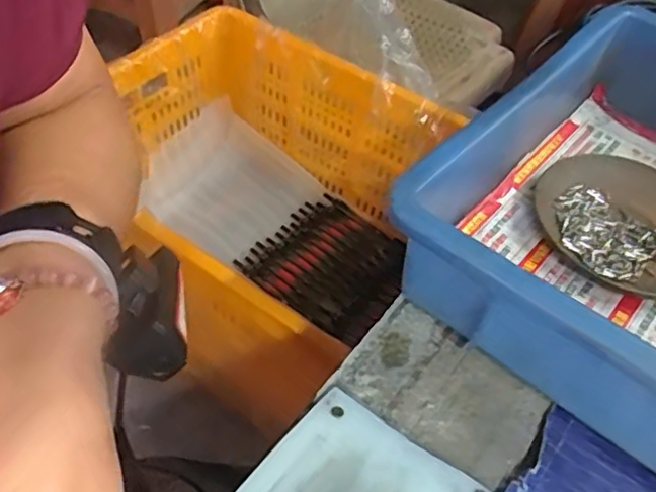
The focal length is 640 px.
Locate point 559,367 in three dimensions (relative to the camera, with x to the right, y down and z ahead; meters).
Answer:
(0.111, 0.059, 0.308)

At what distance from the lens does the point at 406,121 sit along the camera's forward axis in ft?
2.394

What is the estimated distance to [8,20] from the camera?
10.55 inches

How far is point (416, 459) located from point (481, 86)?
33.14 inches

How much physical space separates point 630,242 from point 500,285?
6.35 inches

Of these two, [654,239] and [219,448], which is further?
[219,448]

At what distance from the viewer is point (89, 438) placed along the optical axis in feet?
0.677

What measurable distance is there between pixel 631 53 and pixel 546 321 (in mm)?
282

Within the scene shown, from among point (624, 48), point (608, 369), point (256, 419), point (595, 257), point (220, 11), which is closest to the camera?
point (608, 369)

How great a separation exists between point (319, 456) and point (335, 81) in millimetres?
571

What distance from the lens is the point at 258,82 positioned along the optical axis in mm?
847

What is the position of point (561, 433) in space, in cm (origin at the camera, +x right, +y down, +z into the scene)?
(11.8, 9.5, 32.5)

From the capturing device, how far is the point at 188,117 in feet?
2.891

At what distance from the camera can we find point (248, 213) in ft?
2.936

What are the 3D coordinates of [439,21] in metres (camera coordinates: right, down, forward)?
(0.187, -0.375, 1.076)

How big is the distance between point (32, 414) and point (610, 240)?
343mm

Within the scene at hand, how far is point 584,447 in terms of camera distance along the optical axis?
12.66 inches

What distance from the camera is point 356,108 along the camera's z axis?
785 millimetres

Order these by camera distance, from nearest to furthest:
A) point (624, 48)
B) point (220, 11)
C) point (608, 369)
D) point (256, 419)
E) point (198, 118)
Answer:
point (608, 369) < point (624, 48) < point (256, 419) < point (220, 11) < point (198, 118)

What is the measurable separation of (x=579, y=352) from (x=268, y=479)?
151mm

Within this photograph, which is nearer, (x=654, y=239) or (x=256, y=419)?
(x=654, y=239)

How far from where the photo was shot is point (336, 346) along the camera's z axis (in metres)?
0.521

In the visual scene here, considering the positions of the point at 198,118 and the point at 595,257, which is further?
the point at 198,118
